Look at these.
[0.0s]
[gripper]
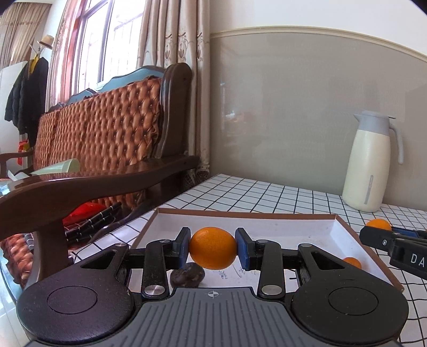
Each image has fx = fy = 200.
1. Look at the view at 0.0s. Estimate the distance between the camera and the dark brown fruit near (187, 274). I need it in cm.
20.6
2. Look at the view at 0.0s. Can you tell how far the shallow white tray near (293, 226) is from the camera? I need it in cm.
32.4
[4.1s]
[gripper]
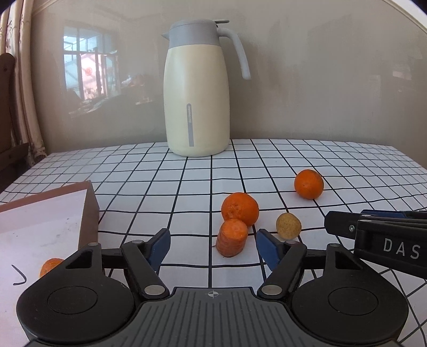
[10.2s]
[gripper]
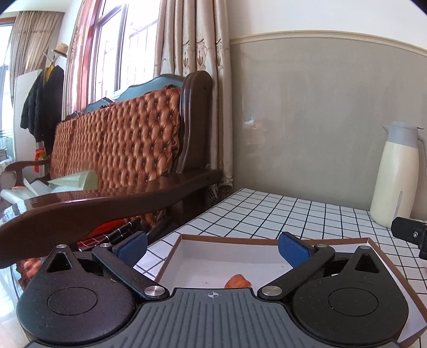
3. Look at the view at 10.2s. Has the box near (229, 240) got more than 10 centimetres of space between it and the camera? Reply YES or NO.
YES.
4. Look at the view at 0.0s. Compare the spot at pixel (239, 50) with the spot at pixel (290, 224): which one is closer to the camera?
spot at pixel (290, 224)
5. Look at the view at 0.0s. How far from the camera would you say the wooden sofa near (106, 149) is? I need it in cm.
68.0
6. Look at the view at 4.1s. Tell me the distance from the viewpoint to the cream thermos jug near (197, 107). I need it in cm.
32.9
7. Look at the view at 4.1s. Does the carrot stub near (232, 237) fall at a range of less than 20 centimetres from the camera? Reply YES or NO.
YES.
